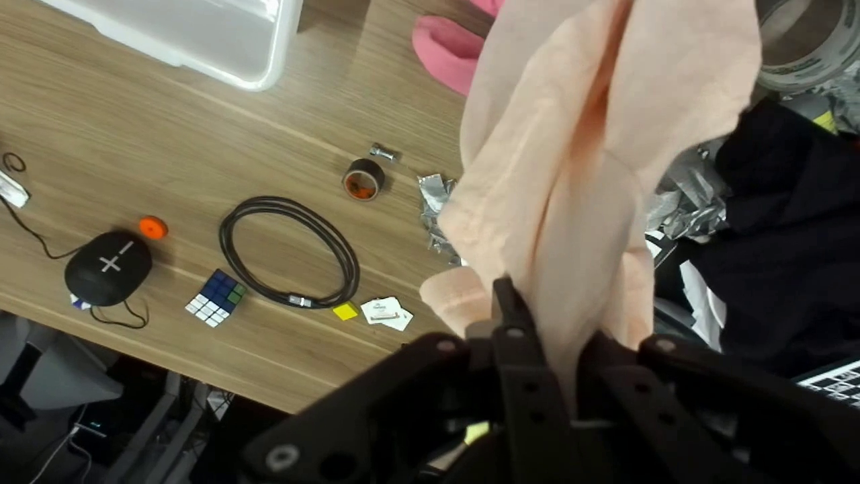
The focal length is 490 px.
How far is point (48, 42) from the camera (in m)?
0.61
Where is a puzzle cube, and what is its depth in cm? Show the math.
Location: (216, 298)
Edges: (202, 287), (232, 313)
Size in pixels = sqrt((232 - 202)**2 + (313 - 287)**2) = 40 px
Actual size ~ 6.6 cm
Depth = focal length * actual size / size in pixels = 490 * 6.6 / 40 = 80.8 cm
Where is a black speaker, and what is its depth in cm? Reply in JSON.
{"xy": [108, 268], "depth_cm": 76.3}
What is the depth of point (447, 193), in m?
0.62
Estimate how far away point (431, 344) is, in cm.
11.9
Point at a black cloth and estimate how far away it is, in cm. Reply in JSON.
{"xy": [786, 249], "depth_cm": 47.5}
